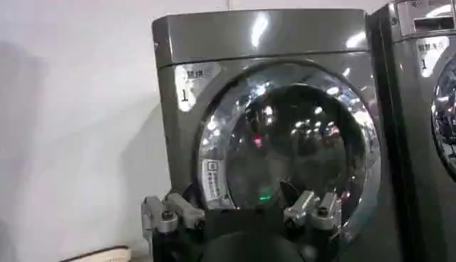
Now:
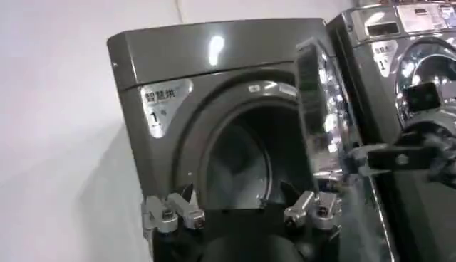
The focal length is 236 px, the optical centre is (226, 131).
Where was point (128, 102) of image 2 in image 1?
[162, 78]
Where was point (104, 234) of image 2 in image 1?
[137, 190]
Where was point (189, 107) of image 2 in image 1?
[215, 88]
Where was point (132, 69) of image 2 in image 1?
[170, 49]
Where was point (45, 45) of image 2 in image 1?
[104, 19]
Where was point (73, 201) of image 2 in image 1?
[115, 157]
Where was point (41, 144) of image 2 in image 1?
[94, 106]
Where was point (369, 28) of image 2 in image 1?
[417, 22]
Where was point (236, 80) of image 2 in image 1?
[263, 66]
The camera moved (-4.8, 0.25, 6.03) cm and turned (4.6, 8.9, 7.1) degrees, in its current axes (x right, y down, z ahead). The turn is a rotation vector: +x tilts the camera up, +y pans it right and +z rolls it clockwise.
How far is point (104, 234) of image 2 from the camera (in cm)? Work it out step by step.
In image 1: (137, 190)
Lens distortion: small
Corrected for the turn = (137, 190) rotated by (-4.6, -8.9, -7.1) degrees = (99, 230)
Shift in x = 99 - 104 = -5 px, too small to triangulate
Depth ~ 105.5 cm
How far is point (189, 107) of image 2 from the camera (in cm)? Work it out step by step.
In image 1: (215, 88)
Lens distortion: small
Corrected for the turn = (215, 88) rotated by (-4.6, -8.9, -7.1) degrees = (174, 111)
Shift in x = 174 - 189 = -15 px
Pixels from centre = 174 - 226 = -52 px
Depth = (focal length * move right - pixels from centre * move ahead) / shift = (236 * (-4.8) - (-52) * 6.03) / (-15) = (-1132.8 - (-313.56)) / (-15) = -819.24 / (-15) = 54.6 cm
